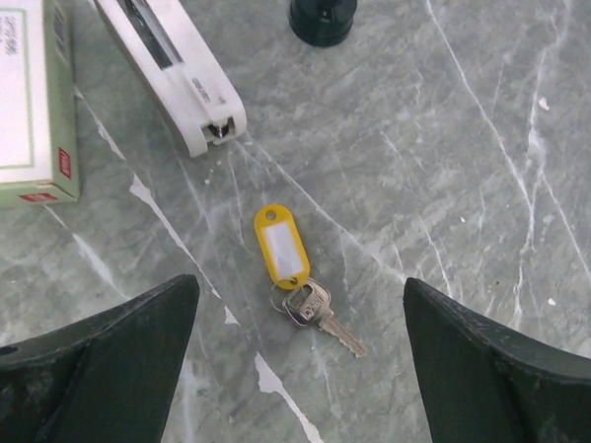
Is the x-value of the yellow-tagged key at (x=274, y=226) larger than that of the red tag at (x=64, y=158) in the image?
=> yes
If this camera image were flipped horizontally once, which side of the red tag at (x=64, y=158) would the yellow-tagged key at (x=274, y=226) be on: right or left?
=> left
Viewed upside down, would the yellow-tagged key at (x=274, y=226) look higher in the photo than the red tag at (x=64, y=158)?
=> yes
